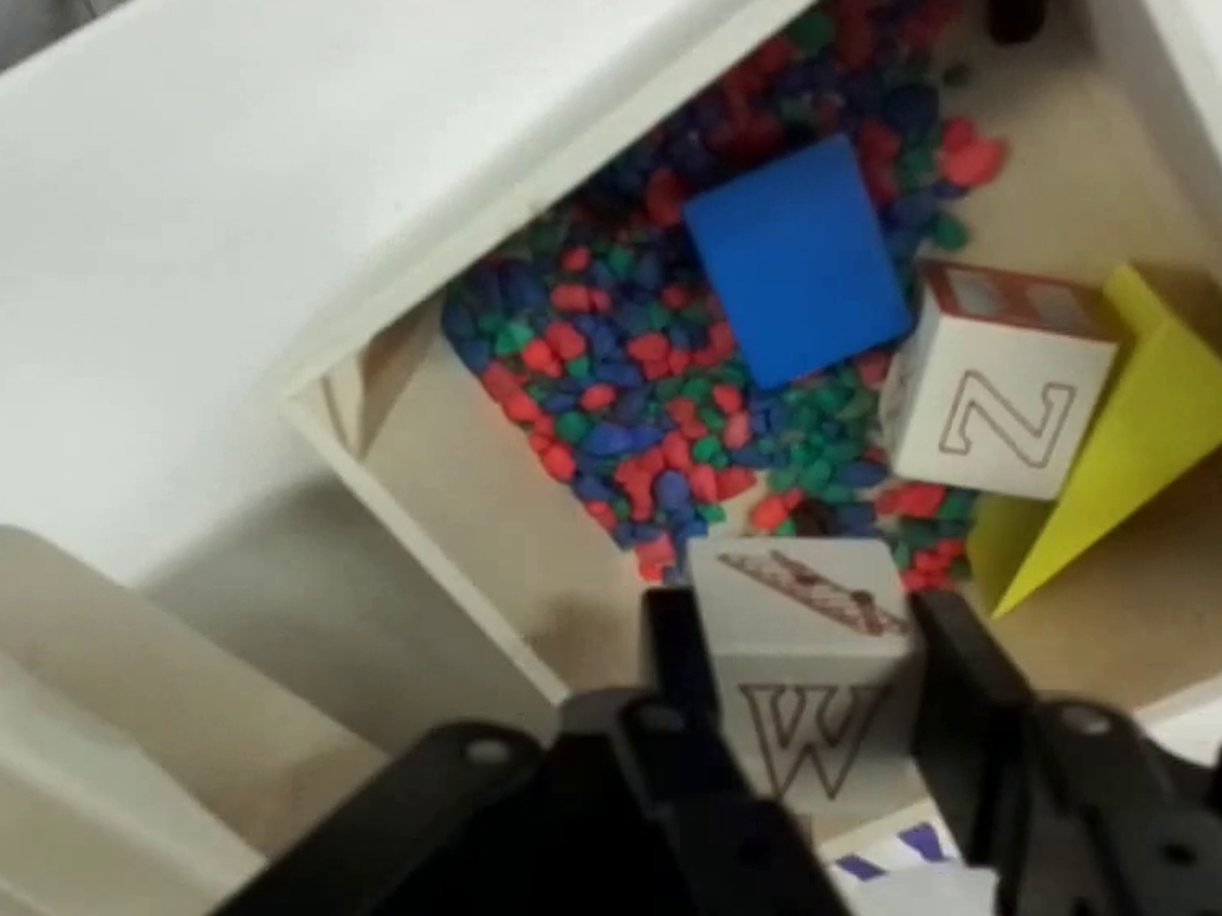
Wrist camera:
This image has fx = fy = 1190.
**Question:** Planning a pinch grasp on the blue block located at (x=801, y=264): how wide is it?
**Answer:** 2.9 cm.

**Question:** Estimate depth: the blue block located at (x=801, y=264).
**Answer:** 20.0 cm.

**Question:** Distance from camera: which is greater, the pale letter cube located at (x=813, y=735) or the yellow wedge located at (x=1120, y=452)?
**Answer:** The yellow wedge.

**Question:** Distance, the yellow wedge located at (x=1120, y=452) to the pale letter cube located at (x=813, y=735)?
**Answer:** 8.3 cm.

